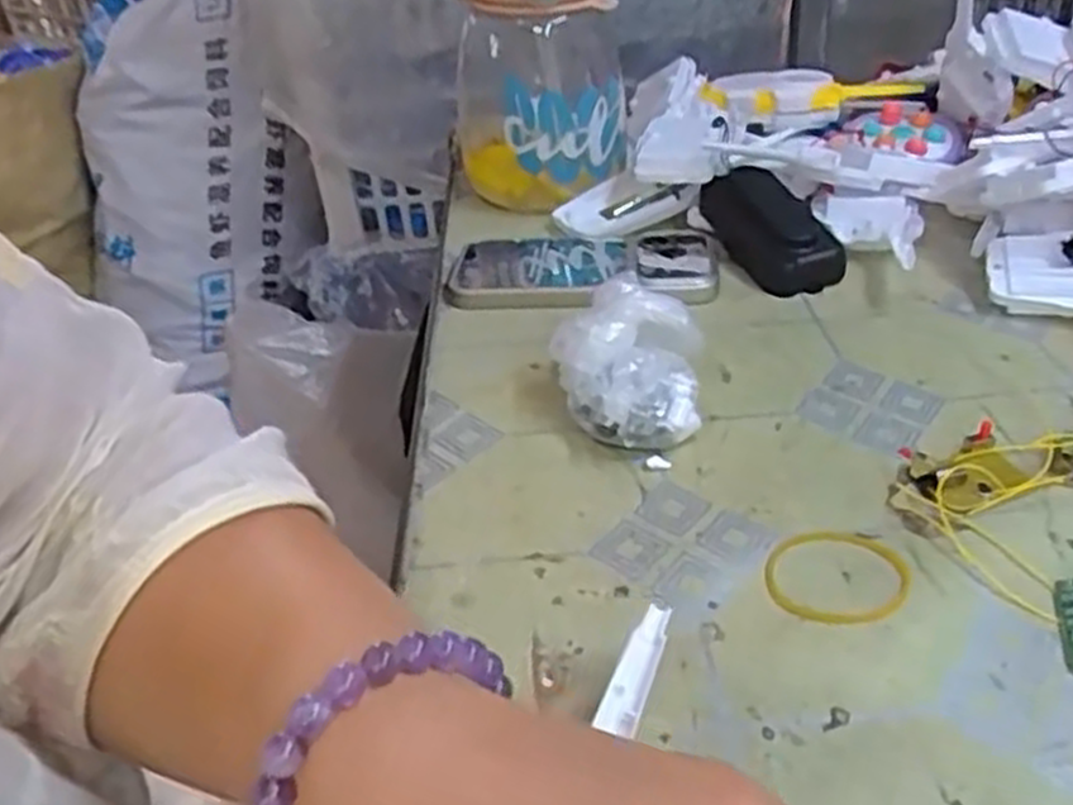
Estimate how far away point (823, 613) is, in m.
0.341
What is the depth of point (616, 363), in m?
0.399
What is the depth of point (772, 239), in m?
0.551
